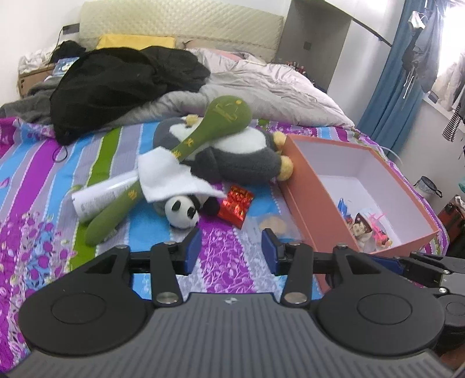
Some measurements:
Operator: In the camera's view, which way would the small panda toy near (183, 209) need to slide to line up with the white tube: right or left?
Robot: left
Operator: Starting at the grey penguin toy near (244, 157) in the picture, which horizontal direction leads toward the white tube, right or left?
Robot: left
